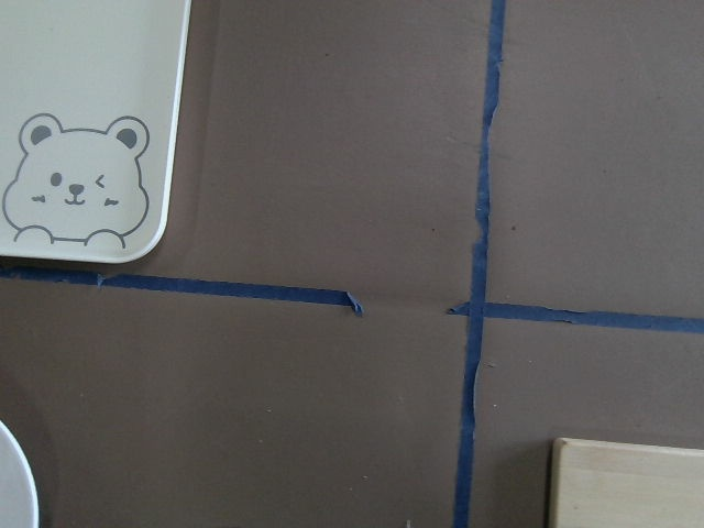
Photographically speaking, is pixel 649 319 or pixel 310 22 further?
pixel 310 22

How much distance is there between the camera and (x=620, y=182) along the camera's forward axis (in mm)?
352

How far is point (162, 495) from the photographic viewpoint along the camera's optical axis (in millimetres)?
351

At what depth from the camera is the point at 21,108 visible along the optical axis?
38.7 centimetres

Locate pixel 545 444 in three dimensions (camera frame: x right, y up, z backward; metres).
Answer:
(0.127, -0.121, -0.338)

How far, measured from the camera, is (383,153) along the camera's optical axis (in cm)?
36.6

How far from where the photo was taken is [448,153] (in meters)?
0.362

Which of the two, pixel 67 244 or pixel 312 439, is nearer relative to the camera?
pixel 312 439

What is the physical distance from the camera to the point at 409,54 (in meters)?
0.372

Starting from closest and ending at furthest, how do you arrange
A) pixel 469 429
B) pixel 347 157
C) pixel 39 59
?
pixel 469 429
pixel 347 157
pixel 39 59

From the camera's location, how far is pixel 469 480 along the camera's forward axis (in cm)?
33.9

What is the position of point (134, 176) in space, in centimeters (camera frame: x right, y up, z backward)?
(-16.1, 6.3, -37.4)

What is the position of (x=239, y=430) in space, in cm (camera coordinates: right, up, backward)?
(-7.9, -11.7, -35.2)

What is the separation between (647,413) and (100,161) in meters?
0.422

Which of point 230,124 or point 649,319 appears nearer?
point 649,319

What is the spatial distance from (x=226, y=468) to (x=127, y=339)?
11.5 centimetres

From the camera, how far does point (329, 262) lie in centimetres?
36.0

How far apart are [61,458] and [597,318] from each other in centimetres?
38.6

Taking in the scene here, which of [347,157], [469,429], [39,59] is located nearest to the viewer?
[469,429]

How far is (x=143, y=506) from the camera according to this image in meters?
0.351

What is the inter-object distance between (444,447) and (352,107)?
0.247 m

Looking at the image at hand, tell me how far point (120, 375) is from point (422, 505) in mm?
228

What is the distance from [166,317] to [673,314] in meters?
0.350
